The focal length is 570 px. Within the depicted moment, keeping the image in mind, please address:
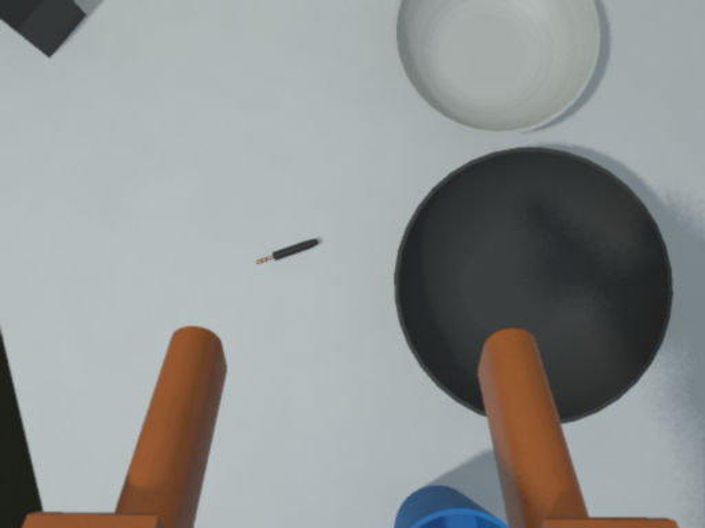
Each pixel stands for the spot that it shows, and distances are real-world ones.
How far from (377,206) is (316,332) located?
10.7 cm

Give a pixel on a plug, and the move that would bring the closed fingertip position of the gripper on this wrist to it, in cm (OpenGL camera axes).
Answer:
(289, 250), offset (-4.7, 3.3, -28.3)

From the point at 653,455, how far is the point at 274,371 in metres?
0.292

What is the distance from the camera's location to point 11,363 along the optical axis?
1.401 ft

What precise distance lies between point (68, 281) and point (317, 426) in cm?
21.8

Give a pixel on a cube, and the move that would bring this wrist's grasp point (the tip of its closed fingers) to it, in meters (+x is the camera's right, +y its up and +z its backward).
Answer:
(41,21), offset (-0.224, 0.198, -0.267)

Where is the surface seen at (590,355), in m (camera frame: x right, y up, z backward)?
(0.171, -0.066, -0.411)

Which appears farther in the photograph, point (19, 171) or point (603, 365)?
point (19, 171)

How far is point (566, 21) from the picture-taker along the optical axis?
42.7 cm

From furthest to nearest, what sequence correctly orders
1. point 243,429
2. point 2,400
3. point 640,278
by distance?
1. point 2,400
2. point 243,429
3. point 640,278

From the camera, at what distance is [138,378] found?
1.402ft

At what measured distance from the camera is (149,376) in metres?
0.427

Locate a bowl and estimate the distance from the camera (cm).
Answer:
(534, 275), 43.1 cm

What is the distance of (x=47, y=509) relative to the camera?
1.380 ft

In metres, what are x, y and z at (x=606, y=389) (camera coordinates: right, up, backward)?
(0.172, -0.085, -0.385)

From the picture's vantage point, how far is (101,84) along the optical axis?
0.441 m

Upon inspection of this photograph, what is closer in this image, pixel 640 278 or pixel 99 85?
pixel 640 278

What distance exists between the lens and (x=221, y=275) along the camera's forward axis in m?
0.433

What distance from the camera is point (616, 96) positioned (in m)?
0.445

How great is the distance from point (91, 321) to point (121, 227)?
74 mm
